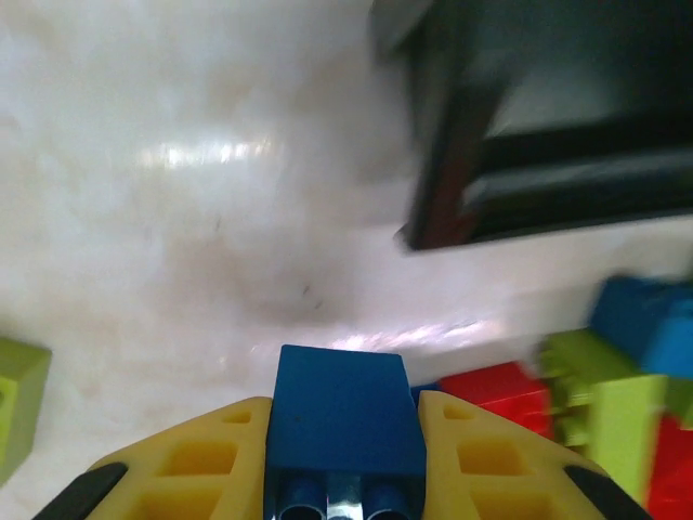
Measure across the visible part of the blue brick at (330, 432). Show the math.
True span ≈ 2.7 cm
Edge pixels: (267, 431), (422, 435)
Apparent span = √((422 − 267)² + (435 − 431)²) = 155 px
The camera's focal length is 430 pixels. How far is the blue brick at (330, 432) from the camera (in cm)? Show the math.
Distance = focal length × true span / apparent span = 430 × 2.7 / 155 = 7.5 cm
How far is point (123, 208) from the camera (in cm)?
13.4
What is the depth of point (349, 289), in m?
0.15
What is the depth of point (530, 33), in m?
0.12
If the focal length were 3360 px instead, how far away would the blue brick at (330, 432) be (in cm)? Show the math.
Distance = focal length × true span / apparent span = 3360 × 2.7 / 155 = 58.5 cm
